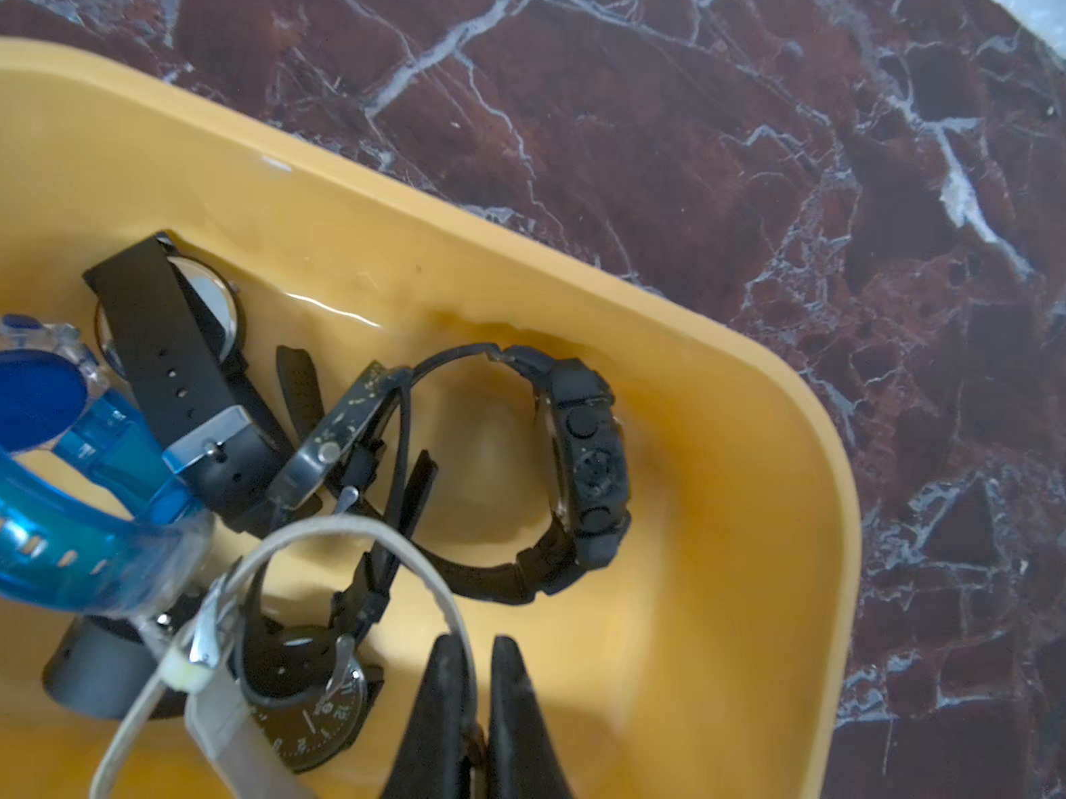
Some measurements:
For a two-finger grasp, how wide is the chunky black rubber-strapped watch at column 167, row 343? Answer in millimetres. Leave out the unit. 33
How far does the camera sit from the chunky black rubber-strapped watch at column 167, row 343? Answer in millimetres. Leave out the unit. 121
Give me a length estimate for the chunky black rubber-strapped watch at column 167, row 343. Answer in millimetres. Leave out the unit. 84
